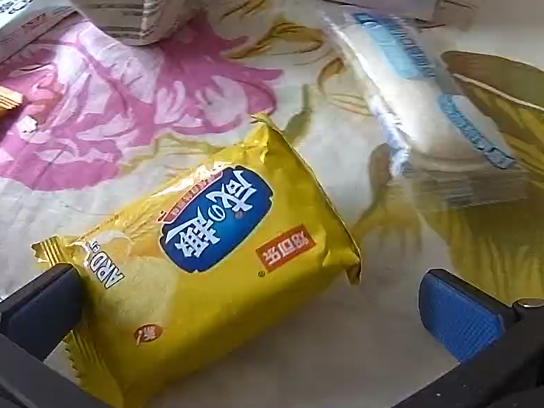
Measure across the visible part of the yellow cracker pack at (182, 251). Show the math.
True size ≈ 5.0 cm
Edges: (150, 195), (236, 347)
Size in pixels = √((236 - 150)² + (347 - 195)²) = 175 px
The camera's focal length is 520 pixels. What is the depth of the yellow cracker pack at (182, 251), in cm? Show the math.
Depth = focal length · true size / size in pixels = 520 · 5.0 / 175 = 14.9 cm
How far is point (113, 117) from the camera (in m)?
0.205
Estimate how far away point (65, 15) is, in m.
0.255
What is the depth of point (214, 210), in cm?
14.3
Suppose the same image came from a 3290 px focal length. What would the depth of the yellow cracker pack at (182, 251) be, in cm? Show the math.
Depth = focal length · true size / size in pixels = 3290 · 5.0 / 175 = 94.0 cm
